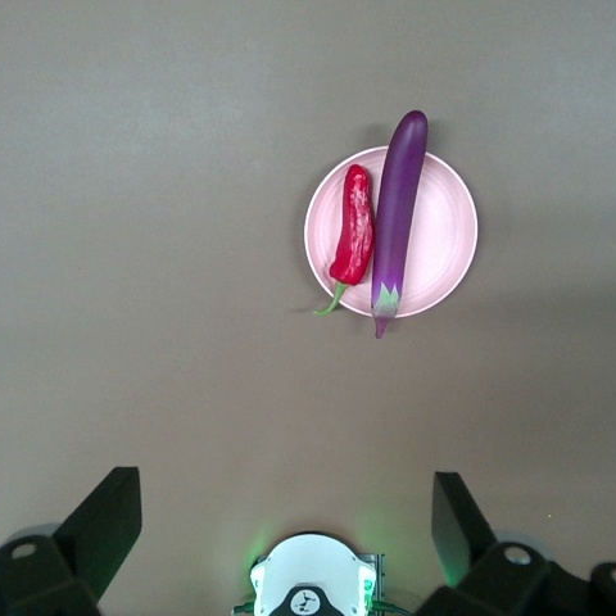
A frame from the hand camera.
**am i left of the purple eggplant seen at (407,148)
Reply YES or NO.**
YES

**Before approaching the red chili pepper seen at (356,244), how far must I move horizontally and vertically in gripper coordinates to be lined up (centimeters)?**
Right by 5.2 centimeters, up by 10.5 centimeters

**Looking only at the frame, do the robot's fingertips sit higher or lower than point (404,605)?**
Higher

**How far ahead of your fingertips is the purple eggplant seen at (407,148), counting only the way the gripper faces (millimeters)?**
About 360 millimeters

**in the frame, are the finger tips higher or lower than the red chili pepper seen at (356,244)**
Lower

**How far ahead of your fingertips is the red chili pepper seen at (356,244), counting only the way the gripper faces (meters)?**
About 0.409 meters

